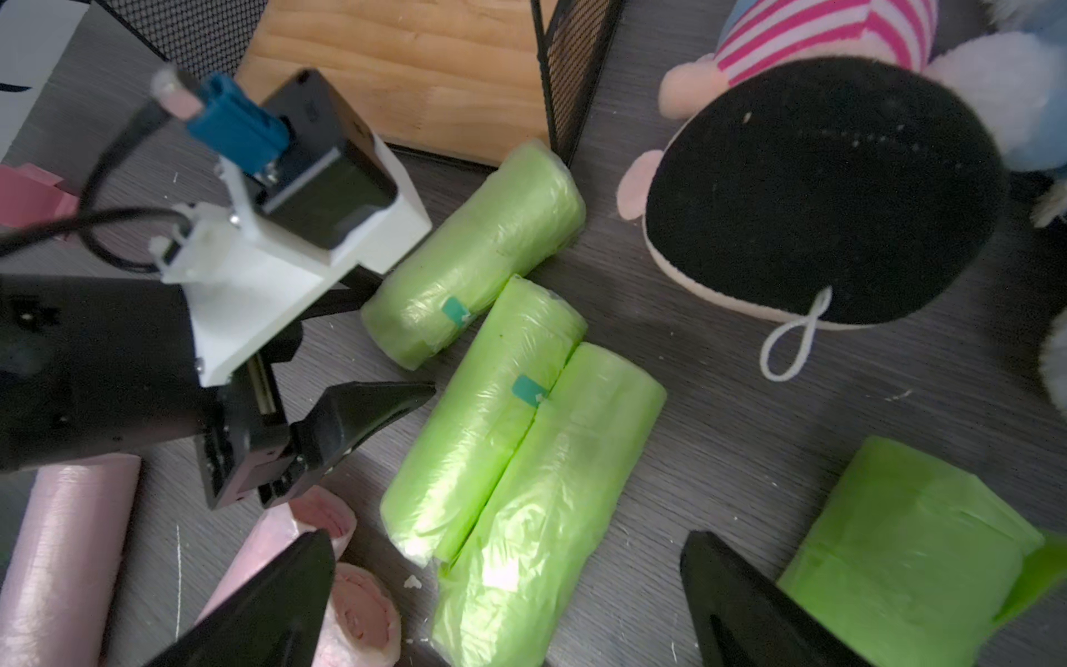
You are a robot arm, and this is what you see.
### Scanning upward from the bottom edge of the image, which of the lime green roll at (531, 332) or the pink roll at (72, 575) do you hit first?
the pink roll

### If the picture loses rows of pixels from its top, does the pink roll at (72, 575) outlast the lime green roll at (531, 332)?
yes

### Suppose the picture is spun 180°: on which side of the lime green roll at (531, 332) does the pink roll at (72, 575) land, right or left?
right

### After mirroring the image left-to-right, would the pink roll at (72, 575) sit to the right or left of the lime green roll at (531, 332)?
right

